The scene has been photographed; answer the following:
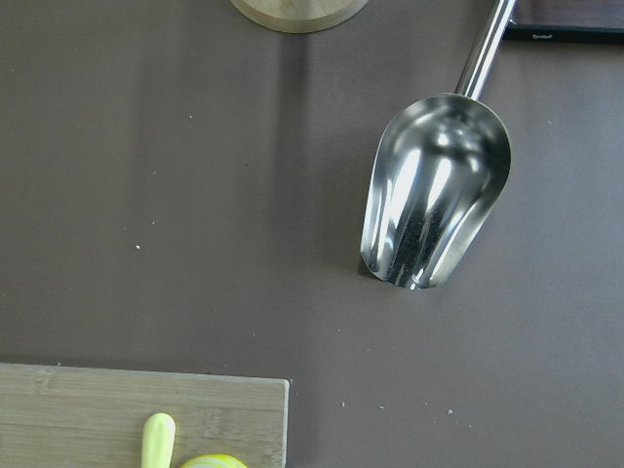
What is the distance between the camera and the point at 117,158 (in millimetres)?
382

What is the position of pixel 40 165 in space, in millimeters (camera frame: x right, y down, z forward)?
(-233, -57, 384)

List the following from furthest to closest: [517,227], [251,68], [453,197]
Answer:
[251,68] > [517,227] > [453,197]

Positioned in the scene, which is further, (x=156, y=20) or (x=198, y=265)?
(x=156, y=20)

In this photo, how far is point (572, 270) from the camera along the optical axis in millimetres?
352

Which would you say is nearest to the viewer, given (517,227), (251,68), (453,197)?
(453,197)

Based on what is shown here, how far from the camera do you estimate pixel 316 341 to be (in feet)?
1.157

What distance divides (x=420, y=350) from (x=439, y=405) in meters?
0.042

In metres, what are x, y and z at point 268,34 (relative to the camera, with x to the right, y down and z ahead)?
(-0.039, -0.173, 0.393)

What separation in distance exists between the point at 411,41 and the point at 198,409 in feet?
1.128

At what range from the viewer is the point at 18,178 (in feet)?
1.256

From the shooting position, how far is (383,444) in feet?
1.113

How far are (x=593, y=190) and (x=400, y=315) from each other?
185 mm

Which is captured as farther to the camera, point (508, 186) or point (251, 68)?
point (251, 68)

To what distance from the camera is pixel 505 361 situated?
1.130 ft

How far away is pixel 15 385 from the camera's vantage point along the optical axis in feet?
1.116

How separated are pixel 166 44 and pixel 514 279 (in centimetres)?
35.3

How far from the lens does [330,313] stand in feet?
1.166

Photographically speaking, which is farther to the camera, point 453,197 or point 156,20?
point 156,20

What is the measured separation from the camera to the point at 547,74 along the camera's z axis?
37.7 centimetres

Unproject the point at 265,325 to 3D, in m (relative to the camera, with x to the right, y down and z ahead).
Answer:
(-0.038, 0.073, 0.356)

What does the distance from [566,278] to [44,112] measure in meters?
0.455

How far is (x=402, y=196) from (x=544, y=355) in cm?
16.3
